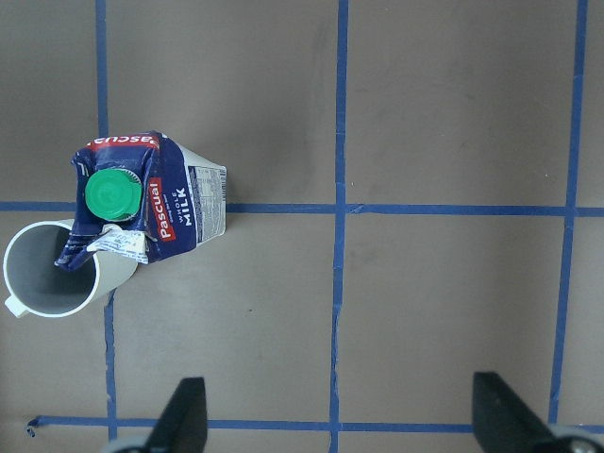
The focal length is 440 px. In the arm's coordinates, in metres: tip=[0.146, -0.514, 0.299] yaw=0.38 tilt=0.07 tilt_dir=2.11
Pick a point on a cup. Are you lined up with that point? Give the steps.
Cup: at (49, 292)
Where the gripper would land: (320, 270)
Error right in the image ≈ -0.250 m
Error up in the image ≈ -0.007 m
Image right, in the arm's axes = (cos(yaw), sin(yaw)) = (cos(0.38), sin(0.38)) = (0.929, 0.371)
Image up, in the arm's axes = (-sin(yaw), cos(yaw)) = (-0.371, 0.929)
Move = error right × image right + error up × image up = -0.250 × (0.929, 0.371) + (-0.007) × (-0.371, 0.929) = (-0.230, -0.099) m
Target = tip + move = (0.146, -0.514) + (-0.230, -0.099) = (-0.084, -0.613) m
Distance to move = √((-0.230)² + (-0.099)²) = 0.250 m
Lined up (within 0.02 m)? 0.250 ≥ 0.02, so no
